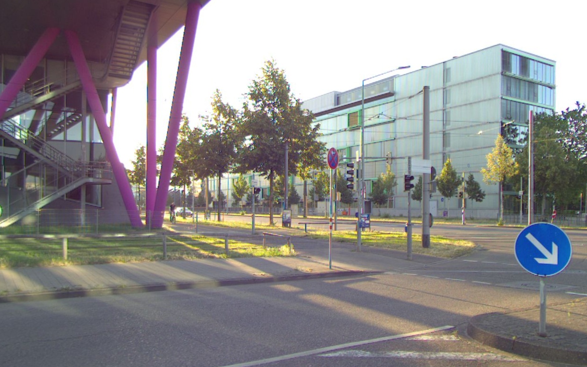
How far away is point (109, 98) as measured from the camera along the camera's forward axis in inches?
1613

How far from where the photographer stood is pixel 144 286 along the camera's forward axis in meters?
9.28

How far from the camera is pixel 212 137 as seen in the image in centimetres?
4586

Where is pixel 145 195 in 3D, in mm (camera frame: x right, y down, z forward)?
(-10032, 779, 30971)

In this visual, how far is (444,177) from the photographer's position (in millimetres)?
54119

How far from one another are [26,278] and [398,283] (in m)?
7.73

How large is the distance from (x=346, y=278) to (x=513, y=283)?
3552 mm

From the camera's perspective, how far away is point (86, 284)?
876 cm

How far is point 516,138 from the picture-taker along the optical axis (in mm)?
70918

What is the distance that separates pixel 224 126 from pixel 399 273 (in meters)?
37.3

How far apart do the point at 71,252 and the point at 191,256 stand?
399 centimetres

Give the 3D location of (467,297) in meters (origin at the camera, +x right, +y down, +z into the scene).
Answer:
(3.10, 1.96, 8.37)

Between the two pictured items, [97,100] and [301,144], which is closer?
[97,100]

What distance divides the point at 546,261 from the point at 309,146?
33273mm

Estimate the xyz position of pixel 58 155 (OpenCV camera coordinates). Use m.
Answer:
(-17.08, -1.97, 33.07)

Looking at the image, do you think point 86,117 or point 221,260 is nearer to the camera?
point 221,260

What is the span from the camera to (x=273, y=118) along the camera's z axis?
130ft

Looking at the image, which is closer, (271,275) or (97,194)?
(271,275)

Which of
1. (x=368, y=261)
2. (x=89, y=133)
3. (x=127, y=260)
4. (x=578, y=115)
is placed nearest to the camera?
(x=127, y=260)

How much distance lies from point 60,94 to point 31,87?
197 inches

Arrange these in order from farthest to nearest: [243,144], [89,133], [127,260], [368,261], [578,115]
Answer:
[578,115] > [243,144] > [89,133] > [368,261] > [127,260]

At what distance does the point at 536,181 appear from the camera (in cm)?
6064

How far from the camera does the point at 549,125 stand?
226 ft
